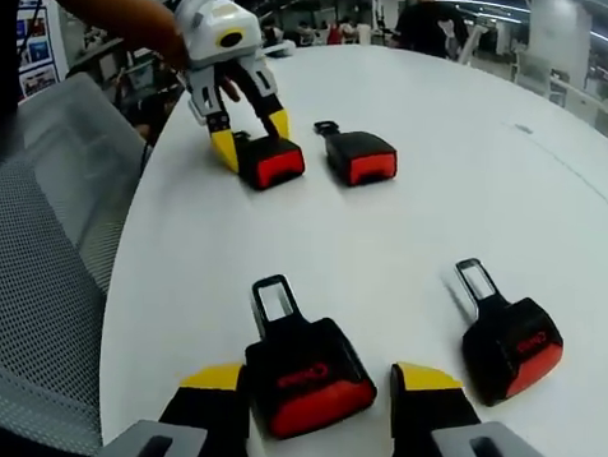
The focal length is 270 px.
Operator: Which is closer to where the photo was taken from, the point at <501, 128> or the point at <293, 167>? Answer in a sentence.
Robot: I'd say the point at <293, 167>.
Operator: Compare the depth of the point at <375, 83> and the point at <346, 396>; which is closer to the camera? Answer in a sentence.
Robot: The point at <346, 396> is the nearer one.
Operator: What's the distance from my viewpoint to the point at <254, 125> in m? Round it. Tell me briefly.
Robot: Estimated at 0.41 m.
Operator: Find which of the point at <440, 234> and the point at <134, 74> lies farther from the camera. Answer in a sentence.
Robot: That's the point at <134, 74>.
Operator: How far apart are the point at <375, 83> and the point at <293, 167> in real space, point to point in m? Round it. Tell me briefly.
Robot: Estimated: 0.49 m.
